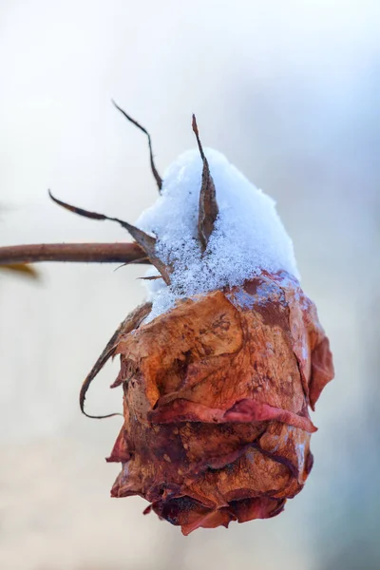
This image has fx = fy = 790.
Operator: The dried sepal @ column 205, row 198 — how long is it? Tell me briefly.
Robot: It's 2.5 cm long.
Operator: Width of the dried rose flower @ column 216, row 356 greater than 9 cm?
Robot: no
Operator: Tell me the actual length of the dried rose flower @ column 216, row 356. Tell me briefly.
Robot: Approximately 6.9 cm.
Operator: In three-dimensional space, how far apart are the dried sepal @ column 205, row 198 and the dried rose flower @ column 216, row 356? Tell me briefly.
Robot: Around 3.1 cm.
